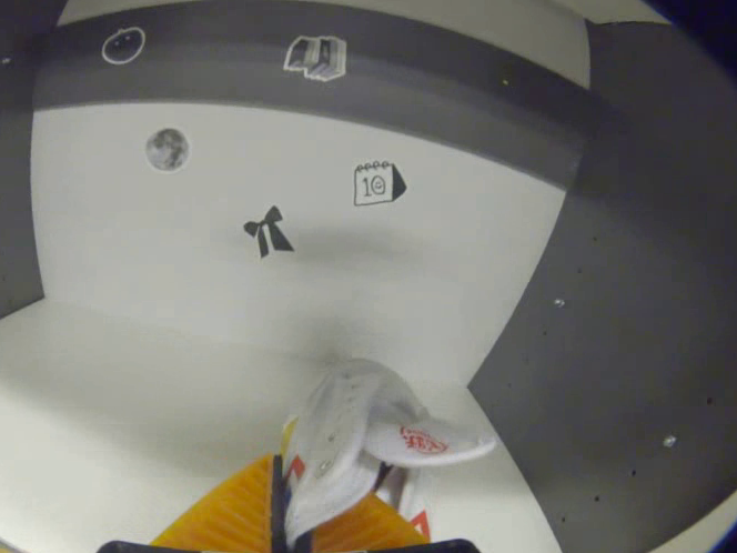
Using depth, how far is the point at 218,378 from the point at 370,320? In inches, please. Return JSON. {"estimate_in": 5.9}
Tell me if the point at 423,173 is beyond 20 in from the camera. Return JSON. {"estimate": false}
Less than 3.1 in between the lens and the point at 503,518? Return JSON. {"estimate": false}
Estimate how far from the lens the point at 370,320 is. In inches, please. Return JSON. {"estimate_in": 12.9}
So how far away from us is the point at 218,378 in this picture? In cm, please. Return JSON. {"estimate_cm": 26.2}
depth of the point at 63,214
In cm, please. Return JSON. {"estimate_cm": 24.9}
